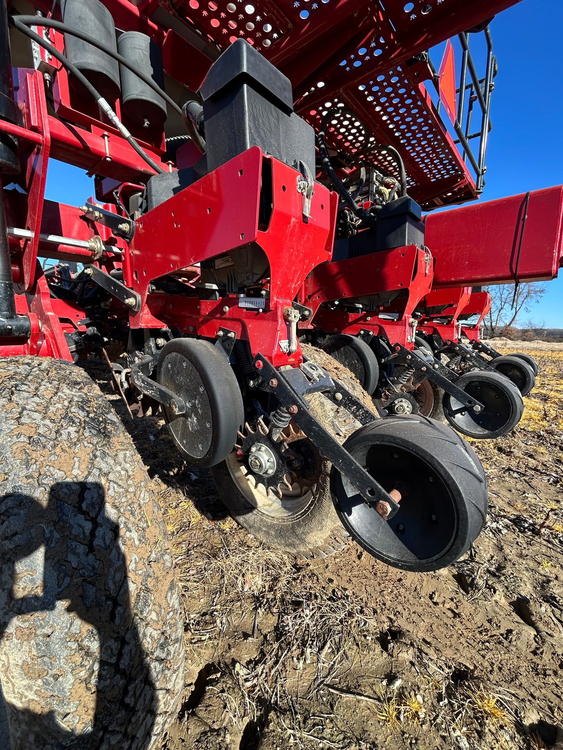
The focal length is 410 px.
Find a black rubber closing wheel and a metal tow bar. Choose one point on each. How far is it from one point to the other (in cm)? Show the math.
Black rubber closing wheel: pixel (422, 489), depth ~ 89.6 cm
Metal tow bar: pixel (321, 435), depth ~ 94.7 cm
Difference in the image plane ~ 23.9 cm
Depth difference = 94.7 - 89.6 = 5.1 cm
Distance = sqrt(difference in the image plane**2 + depth difference**2) = sqrt(23.9**2 + 5.1**2) = 24.4 cm
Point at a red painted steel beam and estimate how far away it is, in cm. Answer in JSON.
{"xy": [95, 152], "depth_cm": 136.5}
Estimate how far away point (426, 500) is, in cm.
88.3
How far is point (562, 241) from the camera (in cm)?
196.5
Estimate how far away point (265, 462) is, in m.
1.115
